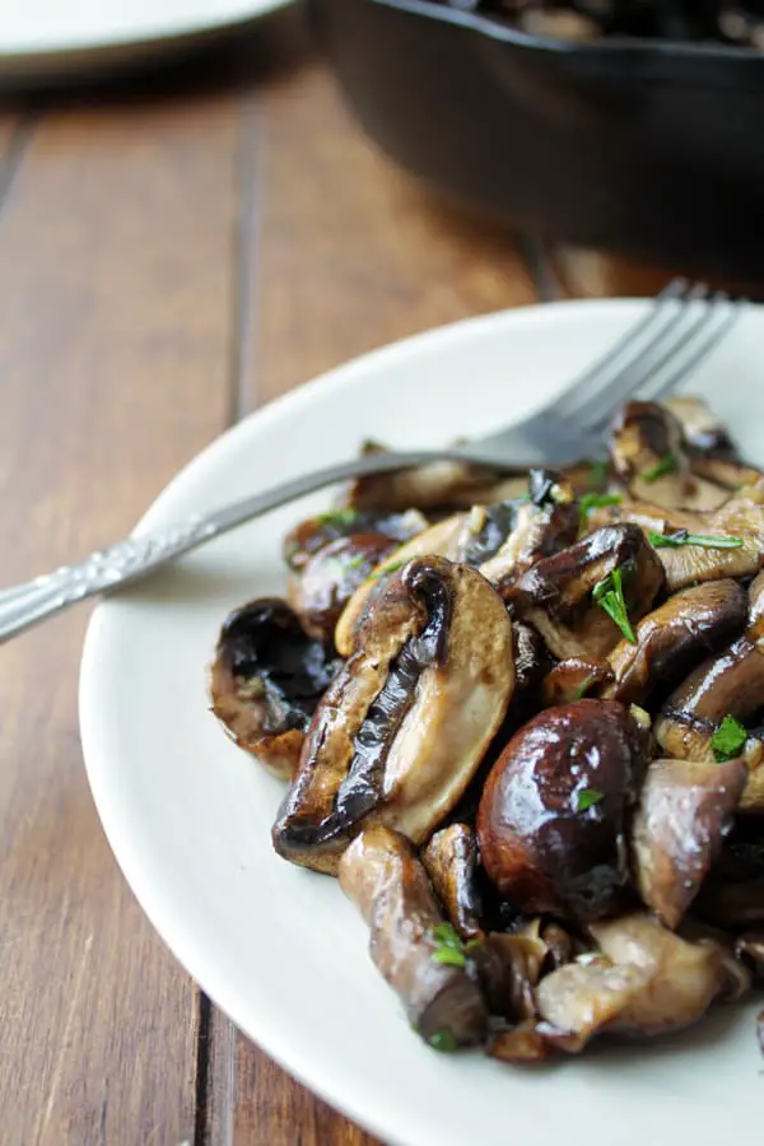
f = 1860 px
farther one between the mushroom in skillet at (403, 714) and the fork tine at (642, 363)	The fork tine
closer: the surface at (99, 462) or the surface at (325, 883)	The surface at (325, 883)
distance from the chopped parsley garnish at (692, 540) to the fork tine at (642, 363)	8.1 cm
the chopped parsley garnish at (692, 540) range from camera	26.9 cm
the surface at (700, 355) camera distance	34.5 cm
